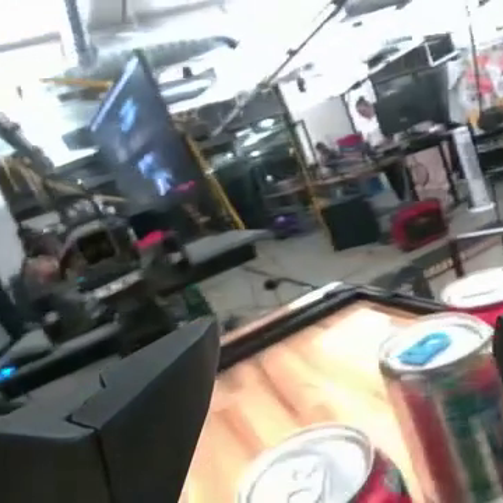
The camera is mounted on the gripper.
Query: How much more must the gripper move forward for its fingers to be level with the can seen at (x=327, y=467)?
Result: 0.027 m more.
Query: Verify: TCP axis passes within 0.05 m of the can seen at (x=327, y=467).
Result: no
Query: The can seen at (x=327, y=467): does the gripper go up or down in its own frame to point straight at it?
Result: It's down in the gripper's frame.
